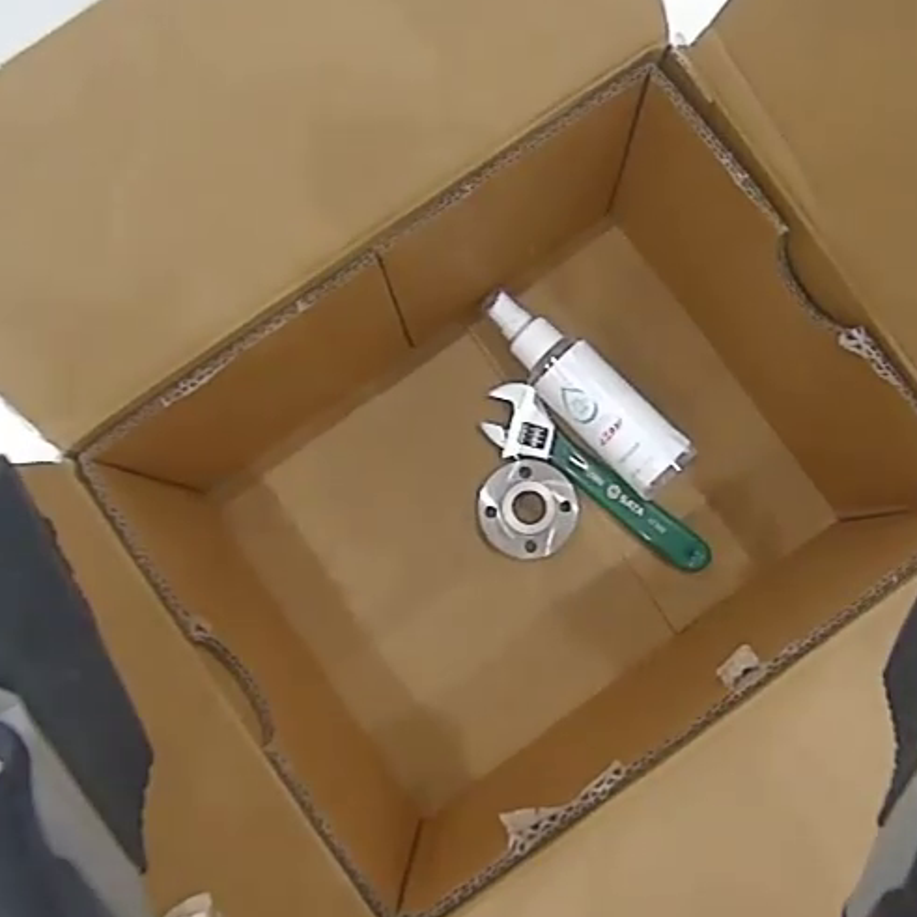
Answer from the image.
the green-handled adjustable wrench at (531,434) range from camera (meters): 0.518
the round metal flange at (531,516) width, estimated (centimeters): 5.8
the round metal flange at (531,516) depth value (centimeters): 51.9
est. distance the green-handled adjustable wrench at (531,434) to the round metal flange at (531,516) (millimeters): 48
